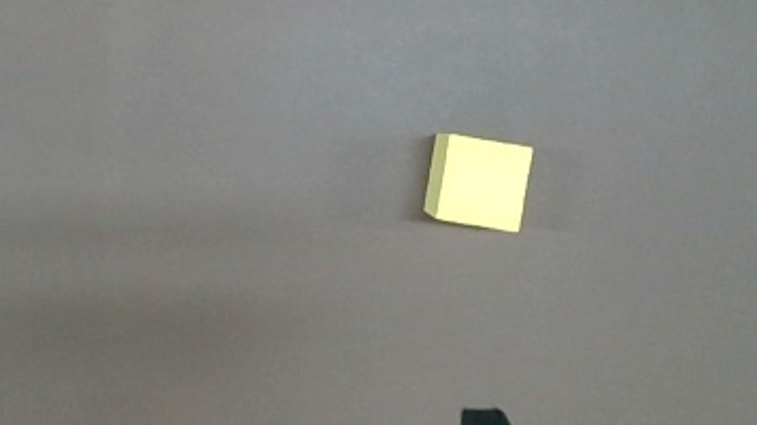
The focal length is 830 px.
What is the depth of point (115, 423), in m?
0.658
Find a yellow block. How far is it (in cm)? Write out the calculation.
Pixel: (477, 177)
Edge pixels: (471, 223), (484, 141)
Apparent span = sqrt((484 - 471)^2 + (223 - 141)^2) = 83 px
Real span ≈ 5.9 cm
Depth = focal length * real span / apparent span = 830 * 5.9 / 83 = 59.0 cm
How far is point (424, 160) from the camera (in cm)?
64.7
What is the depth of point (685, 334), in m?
0.640
